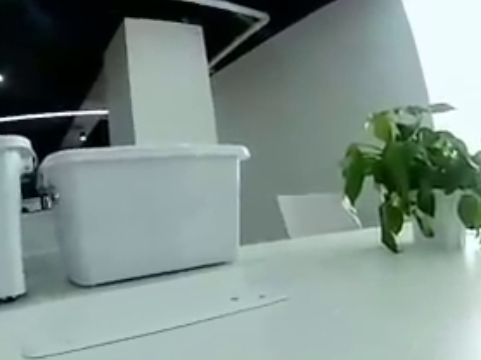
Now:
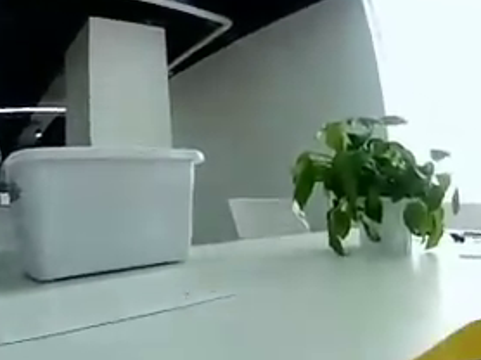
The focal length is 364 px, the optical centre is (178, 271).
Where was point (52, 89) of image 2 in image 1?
[94, 91]
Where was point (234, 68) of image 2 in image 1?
[275, 62]
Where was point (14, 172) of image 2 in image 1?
[51, 175]
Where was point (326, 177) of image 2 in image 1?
[375, 170]
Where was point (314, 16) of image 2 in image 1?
[349, 5]
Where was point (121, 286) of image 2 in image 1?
[166, 291]
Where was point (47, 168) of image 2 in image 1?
[84, 170]
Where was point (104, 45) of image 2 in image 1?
[141, 46]
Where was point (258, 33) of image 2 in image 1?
[296, 26]
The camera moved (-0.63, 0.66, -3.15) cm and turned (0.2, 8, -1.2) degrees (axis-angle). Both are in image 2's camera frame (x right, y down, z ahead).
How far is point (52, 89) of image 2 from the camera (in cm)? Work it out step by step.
Match in image 1: (94, 91)
Lens distortion: too large to triangulate
Depth by eye ~ 423.9 cm
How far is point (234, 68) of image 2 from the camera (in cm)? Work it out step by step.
Match in image 1: (275, 62)
Lens distortion: too large to triangulate
Depth by eye ~ 330.2 cm
